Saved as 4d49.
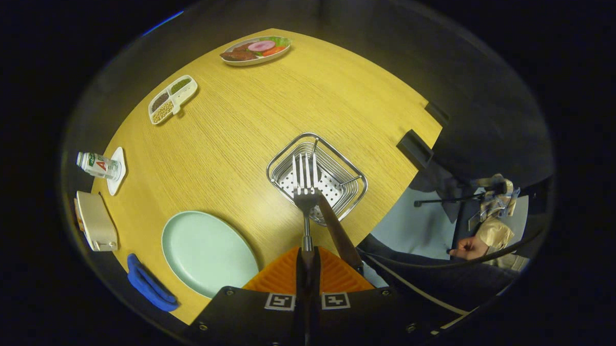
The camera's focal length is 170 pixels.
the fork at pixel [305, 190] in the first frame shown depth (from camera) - 0.155 metres
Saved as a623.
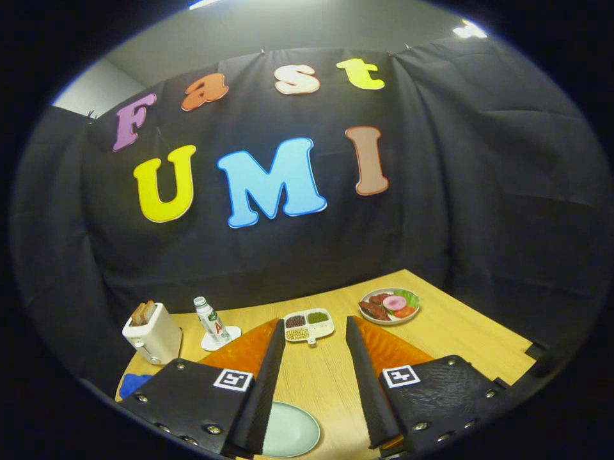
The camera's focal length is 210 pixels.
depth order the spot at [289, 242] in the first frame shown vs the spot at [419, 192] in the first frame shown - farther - The spot at [419, 192] in the first frame shown
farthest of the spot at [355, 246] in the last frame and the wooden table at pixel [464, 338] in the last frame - The spot at [355, 246] in the last frame
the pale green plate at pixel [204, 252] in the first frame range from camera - 0.208 metres
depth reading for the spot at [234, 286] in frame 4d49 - 0.196 metres
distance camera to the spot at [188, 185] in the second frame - 0.639 metres
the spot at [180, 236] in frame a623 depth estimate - 0.652 metres
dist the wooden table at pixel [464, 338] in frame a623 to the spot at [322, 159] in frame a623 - 0.805 metres
